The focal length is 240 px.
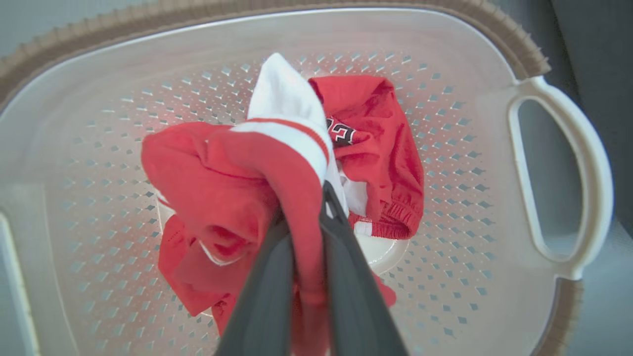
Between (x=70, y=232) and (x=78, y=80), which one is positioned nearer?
(x=78, y=80)

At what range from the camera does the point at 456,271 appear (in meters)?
0.189

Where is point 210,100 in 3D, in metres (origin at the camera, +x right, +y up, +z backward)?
(-0.081, 0.054, -0.185)

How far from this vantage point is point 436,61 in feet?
0.519

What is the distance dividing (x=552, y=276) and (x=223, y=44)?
0.747 feet

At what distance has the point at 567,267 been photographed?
12.4cm

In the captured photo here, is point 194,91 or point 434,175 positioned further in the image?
point 434,175

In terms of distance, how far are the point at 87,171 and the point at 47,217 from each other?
0.037 metres

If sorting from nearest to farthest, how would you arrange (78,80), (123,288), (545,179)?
(78,80)
(123,288)
(545,179)

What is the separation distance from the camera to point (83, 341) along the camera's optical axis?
0.129m

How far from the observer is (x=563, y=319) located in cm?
12.3

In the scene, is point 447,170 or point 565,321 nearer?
point 565,321

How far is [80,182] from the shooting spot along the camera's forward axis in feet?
0.494

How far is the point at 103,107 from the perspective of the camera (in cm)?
14.0

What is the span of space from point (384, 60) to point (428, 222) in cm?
15.2

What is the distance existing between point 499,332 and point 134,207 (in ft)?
0.921

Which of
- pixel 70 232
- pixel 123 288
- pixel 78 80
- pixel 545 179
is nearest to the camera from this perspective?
pixel 78 80

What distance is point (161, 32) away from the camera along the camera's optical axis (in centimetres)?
11.4

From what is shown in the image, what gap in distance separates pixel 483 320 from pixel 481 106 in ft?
0.459

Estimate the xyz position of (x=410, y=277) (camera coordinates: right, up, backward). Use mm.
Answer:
(87, -100, -221)

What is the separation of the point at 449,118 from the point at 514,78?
50 mm

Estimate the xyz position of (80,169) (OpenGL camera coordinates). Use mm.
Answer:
(-152, 0, -149)

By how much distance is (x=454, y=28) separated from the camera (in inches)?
5.34
